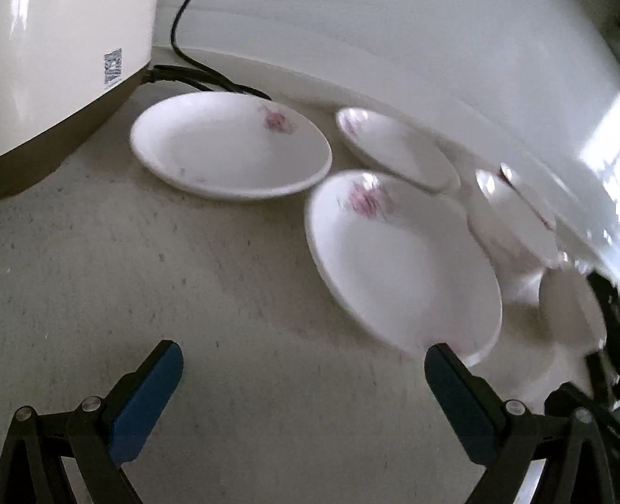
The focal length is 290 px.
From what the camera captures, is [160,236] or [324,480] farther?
[160,236]

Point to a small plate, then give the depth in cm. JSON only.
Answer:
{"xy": [395, 152], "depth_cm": 32.5}

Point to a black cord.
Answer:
(174,30)

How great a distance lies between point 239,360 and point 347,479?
0.074m

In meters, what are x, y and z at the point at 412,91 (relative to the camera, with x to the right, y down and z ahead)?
(0.130, -0.204, 0.307)

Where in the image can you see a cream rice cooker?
(41,45)

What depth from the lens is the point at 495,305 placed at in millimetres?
158

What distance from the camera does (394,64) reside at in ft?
0.935

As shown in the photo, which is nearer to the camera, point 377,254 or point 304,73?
point 377,254

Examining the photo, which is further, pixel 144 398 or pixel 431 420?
pixel 431 420

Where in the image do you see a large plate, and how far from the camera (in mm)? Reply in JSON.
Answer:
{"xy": [402, 260], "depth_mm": 187}

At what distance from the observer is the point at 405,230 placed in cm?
20.3

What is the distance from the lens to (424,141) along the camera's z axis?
12.76 inches

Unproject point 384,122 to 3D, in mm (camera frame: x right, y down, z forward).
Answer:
(93, -161, 326)

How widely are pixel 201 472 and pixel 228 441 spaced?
1.9 centimetres

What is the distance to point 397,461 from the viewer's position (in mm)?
106

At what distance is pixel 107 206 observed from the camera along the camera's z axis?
0.473 feet

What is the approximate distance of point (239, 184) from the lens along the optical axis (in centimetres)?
19.2

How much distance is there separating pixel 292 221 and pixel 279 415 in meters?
0.119

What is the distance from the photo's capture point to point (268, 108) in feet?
0.773

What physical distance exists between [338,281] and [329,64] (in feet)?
0.926
